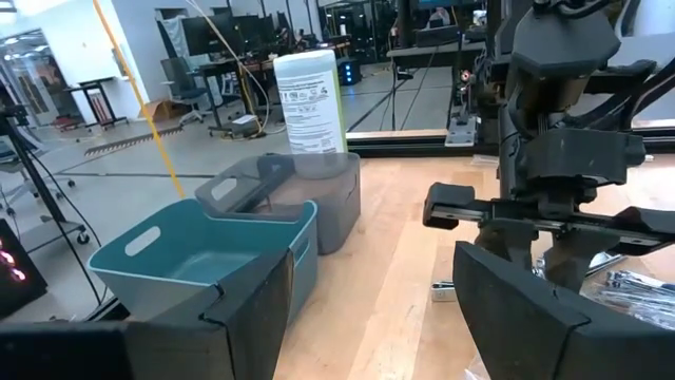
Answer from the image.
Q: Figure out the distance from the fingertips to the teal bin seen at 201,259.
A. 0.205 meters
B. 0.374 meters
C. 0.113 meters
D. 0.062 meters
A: B
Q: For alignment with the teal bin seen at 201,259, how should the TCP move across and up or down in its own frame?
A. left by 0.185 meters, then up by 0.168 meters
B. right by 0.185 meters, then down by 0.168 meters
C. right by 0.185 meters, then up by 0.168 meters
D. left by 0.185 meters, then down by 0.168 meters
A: D
